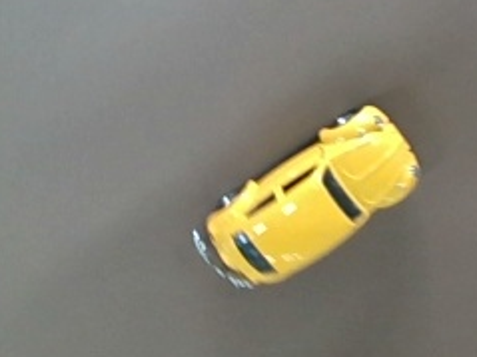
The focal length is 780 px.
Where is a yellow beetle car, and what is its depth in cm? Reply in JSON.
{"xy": [268, 230], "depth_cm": 36.1}
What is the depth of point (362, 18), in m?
0.375
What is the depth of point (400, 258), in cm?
40.8
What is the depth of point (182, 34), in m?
0.369
